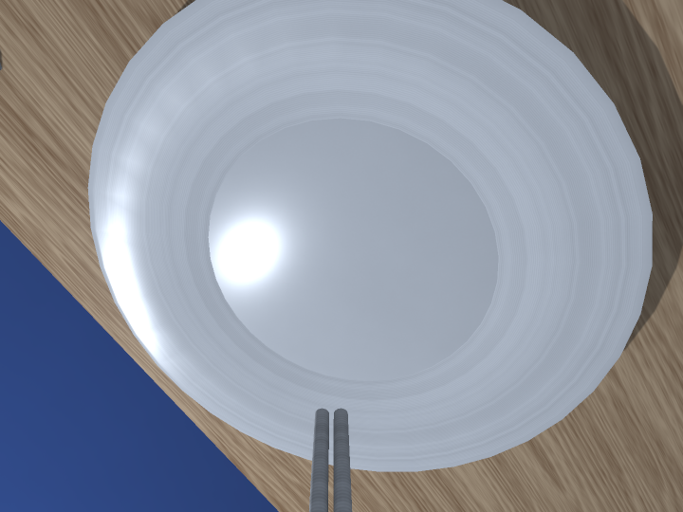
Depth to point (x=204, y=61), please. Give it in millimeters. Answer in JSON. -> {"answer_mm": 173}
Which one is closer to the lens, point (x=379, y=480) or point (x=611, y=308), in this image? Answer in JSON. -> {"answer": "point (x=611, y=308)"}
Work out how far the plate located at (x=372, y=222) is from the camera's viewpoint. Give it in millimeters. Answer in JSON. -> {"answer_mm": 204}
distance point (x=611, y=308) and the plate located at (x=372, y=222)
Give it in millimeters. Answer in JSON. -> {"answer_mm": 111}
